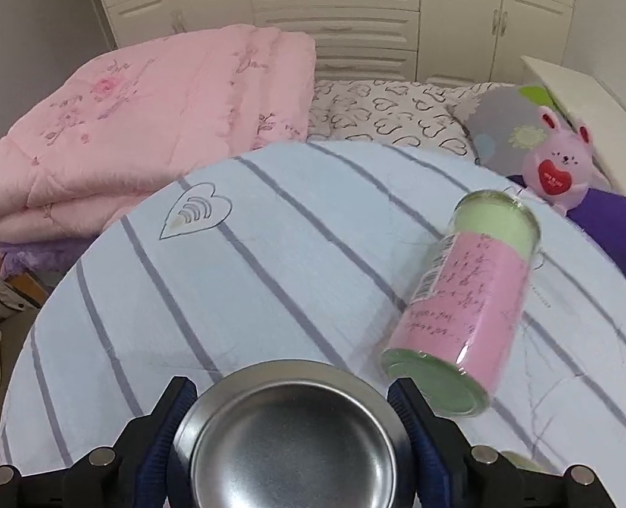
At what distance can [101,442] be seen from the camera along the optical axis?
187 millimetres

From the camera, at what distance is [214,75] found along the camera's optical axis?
89.6cm

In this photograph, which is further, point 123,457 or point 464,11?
point 464,11

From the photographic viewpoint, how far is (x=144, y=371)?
22.0 centimetres

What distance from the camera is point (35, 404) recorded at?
0.202 metres

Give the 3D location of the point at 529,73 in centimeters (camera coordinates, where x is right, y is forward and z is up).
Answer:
(84.8, 112.8, 72.4)

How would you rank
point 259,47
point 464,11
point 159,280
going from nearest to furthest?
1. point 159,280
2. point 259,47
3. point 464,11

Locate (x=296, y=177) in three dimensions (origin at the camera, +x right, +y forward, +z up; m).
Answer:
(-0.014, 0.326, 0.069)

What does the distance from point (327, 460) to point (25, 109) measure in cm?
286.8

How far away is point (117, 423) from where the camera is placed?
196 mm

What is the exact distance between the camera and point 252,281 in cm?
26.0

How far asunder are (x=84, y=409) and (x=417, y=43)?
1.865 meters

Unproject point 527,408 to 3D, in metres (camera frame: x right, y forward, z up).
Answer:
(0.138, 0.189, -0.093)

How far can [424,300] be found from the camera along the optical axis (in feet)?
0.609

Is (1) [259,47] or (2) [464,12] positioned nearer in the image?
(1) [259,47]

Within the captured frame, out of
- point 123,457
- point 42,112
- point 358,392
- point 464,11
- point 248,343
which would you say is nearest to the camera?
point 123,457

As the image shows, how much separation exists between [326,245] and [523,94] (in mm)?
1104

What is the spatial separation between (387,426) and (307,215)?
22.7 centimetres

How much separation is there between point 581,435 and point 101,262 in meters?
0.395

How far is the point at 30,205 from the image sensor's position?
27.58 inches

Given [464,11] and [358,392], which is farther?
[464,11]

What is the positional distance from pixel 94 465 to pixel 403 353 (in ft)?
0.469

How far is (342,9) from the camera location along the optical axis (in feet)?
4.721
